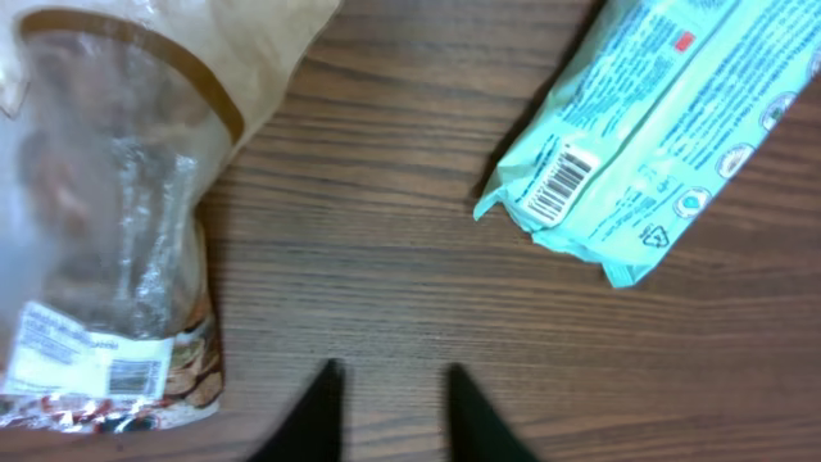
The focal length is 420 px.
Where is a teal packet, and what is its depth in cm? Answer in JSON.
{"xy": [688, 75], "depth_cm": 13.5}
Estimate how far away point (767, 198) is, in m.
0.185
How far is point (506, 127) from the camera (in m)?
0.162
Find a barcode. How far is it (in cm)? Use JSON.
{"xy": [132, 377], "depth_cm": 15.0}
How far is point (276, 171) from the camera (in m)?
0.159
